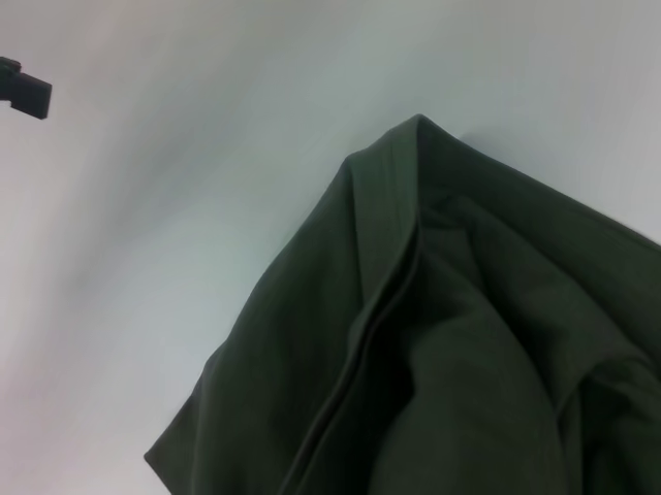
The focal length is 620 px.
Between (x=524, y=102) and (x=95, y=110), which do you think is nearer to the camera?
(x=524, y=102)

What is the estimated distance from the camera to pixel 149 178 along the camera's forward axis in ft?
1.45

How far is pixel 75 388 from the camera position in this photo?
1.350 feet

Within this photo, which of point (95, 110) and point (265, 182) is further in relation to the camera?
point (95, 110)

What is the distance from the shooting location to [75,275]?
1.452ft

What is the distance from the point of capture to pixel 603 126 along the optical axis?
322mm

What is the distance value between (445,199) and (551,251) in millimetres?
61

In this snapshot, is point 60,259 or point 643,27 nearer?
point 643,27

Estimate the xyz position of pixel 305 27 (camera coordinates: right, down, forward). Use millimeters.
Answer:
(-21, -150, 425)

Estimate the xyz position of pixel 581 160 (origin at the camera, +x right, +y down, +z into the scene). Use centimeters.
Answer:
(12.5, -4.6, 32.1)

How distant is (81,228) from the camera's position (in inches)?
17.92

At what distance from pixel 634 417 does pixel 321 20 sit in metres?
0.30

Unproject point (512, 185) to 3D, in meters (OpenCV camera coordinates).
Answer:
(0.092, -0.034, 0.327)

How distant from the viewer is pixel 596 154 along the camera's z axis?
319 mm

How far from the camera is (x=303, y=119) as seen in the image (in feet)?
1.32

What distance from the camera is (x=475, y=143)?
34.9 cm

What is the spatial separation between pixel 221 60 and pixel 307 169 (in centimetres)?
12.2

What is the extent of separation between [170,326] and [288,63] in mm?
189

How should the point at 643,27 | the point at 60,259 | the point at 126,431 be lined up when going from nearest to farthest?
the point at 643,27
the point at 126,431
the point at 60,259

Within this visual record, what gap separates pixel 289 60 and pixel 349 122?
7.2 cm

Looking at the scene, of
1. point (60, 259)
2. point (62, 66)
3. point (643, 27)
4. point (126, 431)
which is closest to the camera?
point (643, 27)

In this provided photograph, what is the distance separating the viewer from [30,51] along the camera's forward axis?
21.47 inches

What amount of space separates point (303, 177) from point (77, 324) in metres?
0.19
